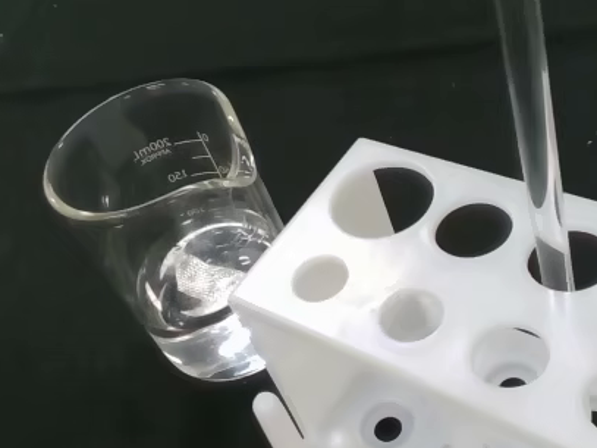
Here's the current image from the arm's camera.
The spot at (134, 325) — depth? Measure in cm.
~38.5 centimeters
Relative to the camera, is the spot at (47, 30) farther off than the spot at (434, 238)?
Yes
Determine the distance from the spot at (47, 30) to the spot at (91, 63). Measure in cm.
~6.6 centimeters
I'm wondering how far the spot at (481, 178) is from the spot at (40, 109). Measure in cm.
~33.6 centimeters
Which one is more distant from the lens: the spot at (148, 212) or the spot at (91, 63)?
The spot at (91, 63)
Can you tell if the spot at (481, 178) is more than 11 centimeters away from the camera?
Yes
